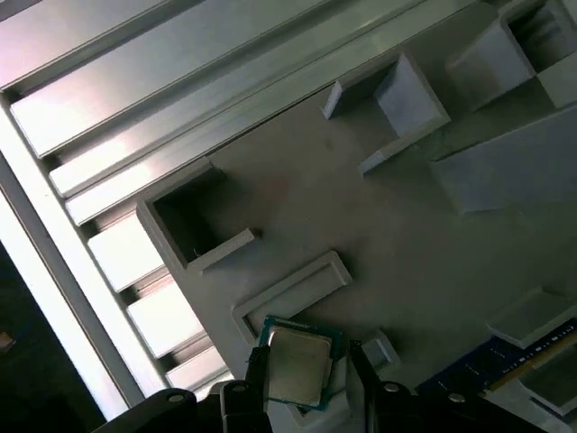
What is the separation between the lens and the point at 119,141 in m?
0.18

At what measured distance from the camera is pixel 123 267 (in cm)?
17.9

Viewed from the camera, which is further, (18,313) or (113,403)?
(18,313)

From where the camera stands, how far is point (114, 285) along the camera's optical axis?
7.06 inches

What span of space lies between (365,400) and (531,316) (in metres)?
0.11

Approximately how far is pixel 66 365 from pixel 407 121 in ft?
3.85

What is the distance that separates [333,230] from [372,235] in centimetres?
2.0

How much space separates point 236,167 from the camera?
177 millimetres

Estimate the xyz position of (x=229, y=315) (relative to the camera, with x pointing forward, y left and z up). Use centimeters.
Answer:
(17.5, 2.9, -4.6)

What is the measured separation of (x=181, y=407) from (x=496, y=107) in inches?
7.74

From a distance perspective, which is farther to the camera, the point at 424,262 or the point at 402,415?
the point at 424,262

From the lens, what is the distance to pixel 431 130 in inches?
5.65

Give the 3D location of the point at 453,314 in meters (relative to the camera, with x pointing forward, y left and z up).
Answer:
(0.181, -0.084, -0.048)

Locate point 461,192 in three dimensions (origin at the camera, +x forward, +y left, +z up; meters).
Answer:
(0.173, -0.084, 0.014)

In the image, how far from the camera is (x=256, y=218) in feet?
0.58

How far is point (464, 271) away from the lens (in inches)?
7.16

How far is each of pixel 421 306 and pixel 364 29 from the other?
148 millimetres

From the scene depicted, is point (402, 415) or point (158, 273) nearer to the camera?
point (402, 415)

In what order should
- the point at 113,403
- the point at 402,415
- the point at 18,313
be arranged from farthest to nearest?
the point at 18,313
the point at 113,403
the point at 402,415

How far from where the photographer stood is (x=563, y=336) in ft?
0.52

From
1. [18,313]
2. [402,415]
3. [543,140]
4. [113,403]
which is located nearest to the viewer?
[402,415]

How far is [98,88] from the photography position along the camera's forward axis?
180mm

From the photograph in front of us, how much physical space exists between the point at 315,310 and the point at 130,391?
0.336 feet
